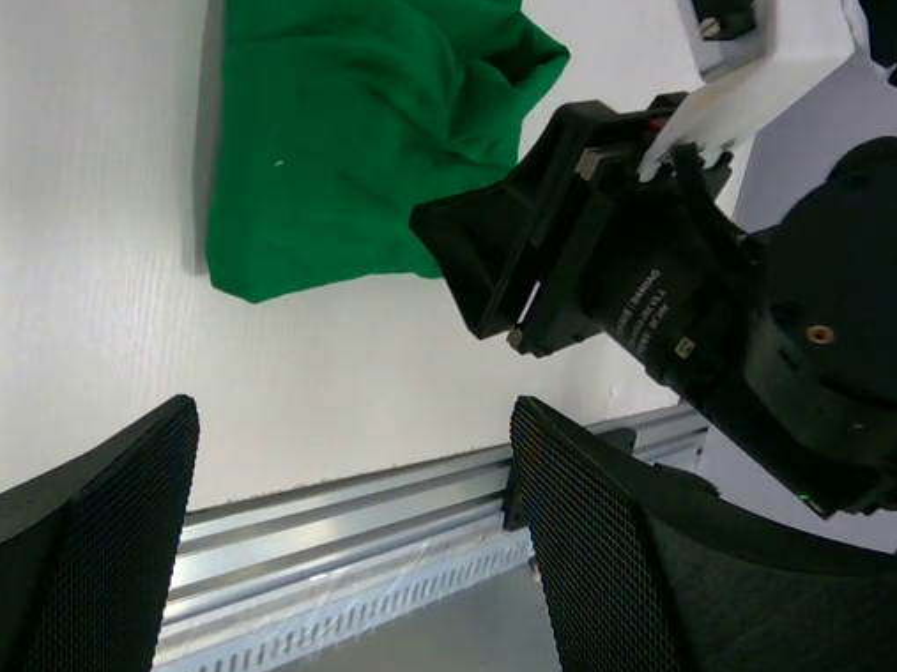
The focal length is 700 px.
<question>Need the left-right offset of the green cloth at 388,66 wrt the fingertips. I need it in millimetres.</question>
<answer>right 15 mm</answer>
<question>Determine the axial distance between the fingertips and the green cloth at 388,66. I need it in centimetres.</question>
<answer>22.7 cm</answer>
